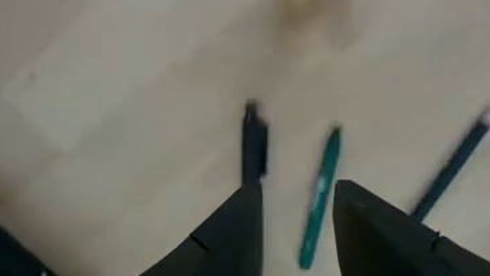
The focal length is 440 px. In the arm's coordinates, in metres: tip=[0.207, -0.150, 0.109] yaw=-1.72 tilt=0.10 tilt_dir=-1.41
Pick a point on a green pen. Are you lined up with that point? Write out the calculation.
Green pen: pixel (319, 201)
Where the gripper would land: (253, 92)
Error right in the picture: about 0.037 m
Error up in the picture: about -0.063 m
Picture right, in the arm's axes = (cos(yaw), sin(yaw)) = (cos(-1.72), sin(-1.72)) = (-0.149, -0.989)
Picture up, in the arm's axes = (-sin(yaw), cos(yaw)) = (0.989, -0.149)
Move = error right * picture right + error up * picture up = 0.037 * (-0.149, -0.989) + (-0.063) * (0.989, -0.149) = (-0.068, -0.027) m
Goal = tip + move = (0.207, -0.150) + (-0.068, -0.027) = (0.139, -0.177) m
Distance to move = sqrt((-0.068)^2 + (-0.027)^2) = 0.073 m
Lined up (within 0.02 m)? 0.073 >= 0.02, so no
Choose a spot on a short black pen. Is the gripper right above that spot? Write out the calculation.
Short black pen: pixel (252, 145)
Where the gripper would land: (253, 92)
Error right in the picture: about -0.001 m
Error up in the picture: about -0.027 m
Picture right, in the arm's axes = (cos(yaw), sin(yaw)) = (cos(-1.72), sin(-1.72)) = (-0.149, -0.989)
Picture up, in the arm's axes = (-sin(yaw), cos(yaw)) = (0.989, -0.149)
Move = error right * picture right + error up * picture up = -0.001 * (-0.149, -0.989) + (-0.027) * (0.989, -0.149) = (-0.027, 0.005) m
Goal = tip + move = (0.207, -0.150) + (-0.027, 0.005) = (0.180, -0.145) m
Distance to move = sqrt((-0.027)^2 + 0.005^2) = 0.027 m
Lined up (within 0.02 m)? 0.027 >= 0.02, so no
